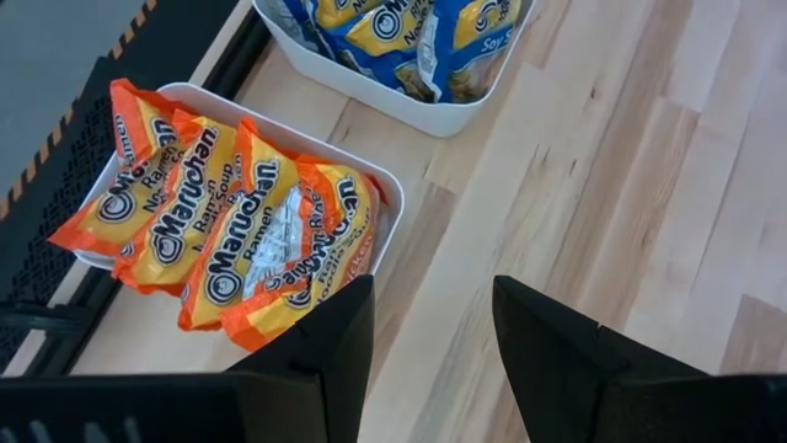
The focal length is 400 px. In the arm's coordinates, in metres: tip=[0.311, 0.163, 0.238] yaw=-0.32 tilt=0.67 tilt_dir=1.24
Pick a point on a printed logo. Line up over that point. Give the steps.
Printed logo: at (167, 241)
Going straight down, the gripper lands at: (410, 337)
Offset right in the image: about -0.152 m
Offset up in the image: about 0.052 m
Image right, in the arm's axes = (cos(yaw), sin(yaw)) = (cos(-0.32), sin(-0.32)) = (0.949, -0.315)
Image up, in the arm's axes = (-sin(yaw), cos(yaw)) = (0.315, 0.949)
Move = offset right * image right + offset up * image up = -0.152 * (0.949, -0.315) + 0.052 * (0.315, 0.949) = (-0.128, 0.097) m
Goal = tip + move = (0.311, 0.163) + (-0.128, 0.097) = (0.183, 0.260) m
Length of the move = sqrt((-0.128)^2 + 0.097^2) = 0.161 m
Lined up before moving (within 0.02 m)? 0.161 >= 0.02, so no
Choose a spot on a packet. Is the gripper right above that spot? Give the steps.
Packet: at (469, 26)
Going straight down, the gripper lands at: (410, 337)
Offset right in the image: about 0.034 m
Offset up in the image: about 0.176 m
Image right, in the arm's axes = (cos(yaw), sin(yaw)) = (cos(-0.32), sin(-0.32)) = (0.949, -0.315)
Image up, in the arm's axes = (-sin(yaw), cos(yaw)) = (0.315, 0.949)
Move = offset right * image right + offset up * image up = 0.034 * (0.949, -0.315) + 0.176 * (0.315, 0.949) = (0.088, 0.156) m
Goal = tip + move = (0.311, 0.163) + (0.088, 0.156) = (0.399, 0.319) m
Length of the move = sqrt(0.088^2 + 0.156^2) = 0.179 m
Lined up (within 0.02 m)? 0.179 >= 0.02, so no
